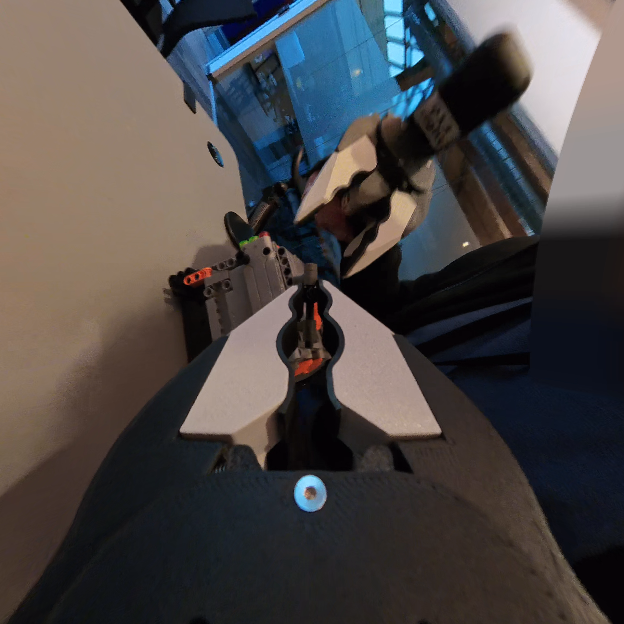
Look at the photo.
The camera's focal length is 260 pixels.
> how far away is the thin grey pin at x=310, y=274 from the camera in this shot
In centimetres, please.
14 cm
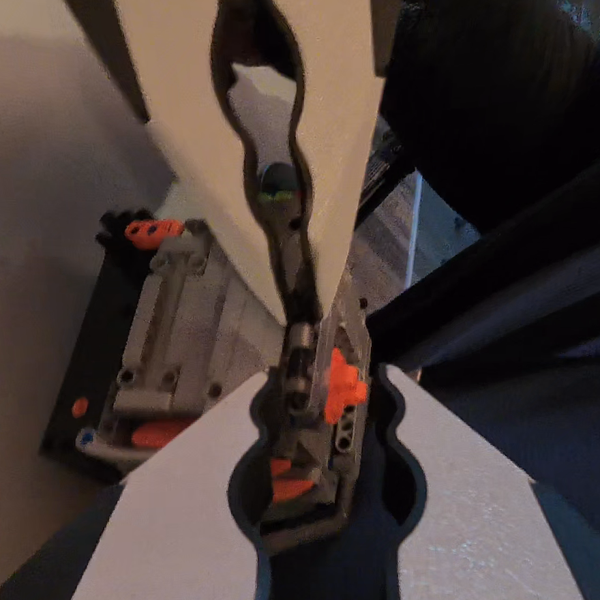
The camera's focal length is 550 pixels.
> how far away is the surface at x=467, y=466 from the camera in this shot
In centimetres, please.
9 cm
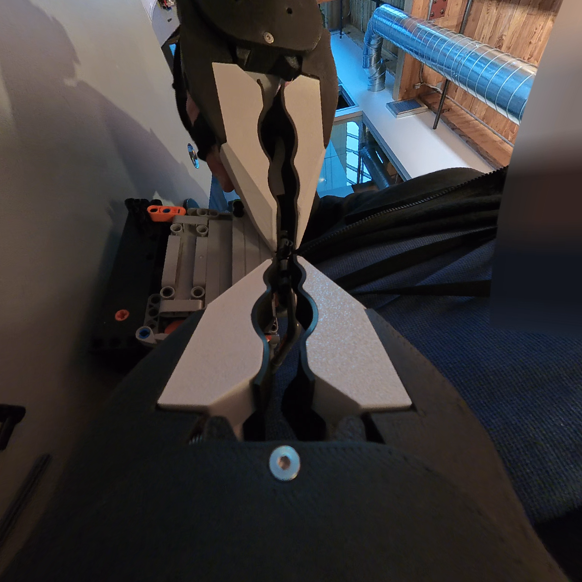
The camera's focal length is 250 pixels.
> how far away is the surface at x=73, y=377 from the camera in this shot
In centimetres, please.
13 cm
